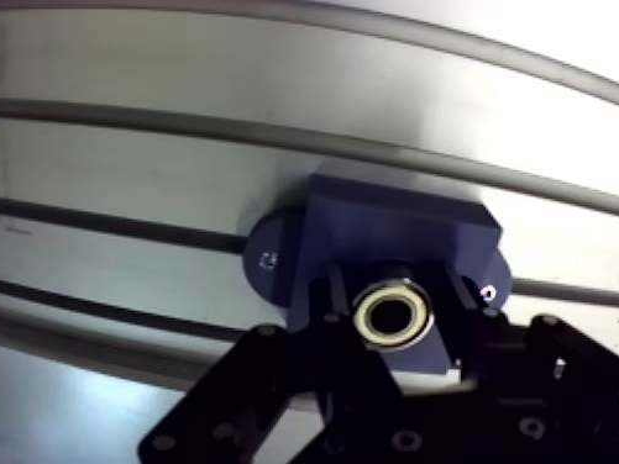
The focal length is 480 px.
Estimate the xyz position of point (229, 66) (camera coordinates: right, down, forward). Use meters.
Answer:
(-0.030, -0.063, 0.170)

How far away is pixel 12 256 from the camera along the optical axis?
21.0cm

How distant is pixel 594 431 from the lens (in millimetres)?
96

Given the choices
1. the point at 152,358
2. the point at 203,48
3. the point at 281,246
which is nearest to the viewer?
the point at 203,48

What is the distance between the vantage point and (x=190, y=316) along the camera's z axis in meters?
0.221

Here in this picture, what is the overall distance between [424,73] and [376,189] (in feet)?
0.162

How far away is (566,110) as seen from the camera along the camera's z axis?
172mm

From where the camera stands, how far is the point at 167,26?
164 millimetres

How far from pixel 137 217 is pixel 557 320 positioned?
17.0 centimetres

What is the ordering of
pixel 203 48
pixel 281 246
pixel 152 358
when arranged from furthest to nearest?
pixel 152 358 → pixel 281 246 → pixel 203 48

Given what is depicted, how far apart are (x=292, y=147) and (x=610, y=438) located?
0.494 ft

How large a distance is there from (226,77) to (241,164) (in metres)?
0.036

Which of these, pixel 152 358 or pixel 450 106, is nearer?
pixel 450 106

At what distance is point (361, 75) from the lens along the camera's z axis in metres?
0.171

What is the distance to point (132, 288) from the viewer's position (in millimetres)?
215

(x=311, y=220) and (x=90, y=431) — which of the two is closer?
(x=311, y=220)

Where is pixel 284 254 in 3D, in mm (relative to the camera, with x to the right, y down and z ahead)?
(-10, 9, 193)

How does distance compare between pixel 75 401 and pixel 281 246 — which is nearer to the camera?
pixel 281 246

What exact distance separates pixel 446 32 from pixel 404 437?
14.9 cm

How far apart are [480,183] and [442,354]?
75 mm

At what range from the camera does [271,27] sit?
164 millimetres

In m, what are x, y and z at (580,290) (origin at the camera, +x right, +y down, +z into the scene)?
(0.140, 0.030, 0.216)

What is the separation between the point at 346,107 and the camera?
0.579ft
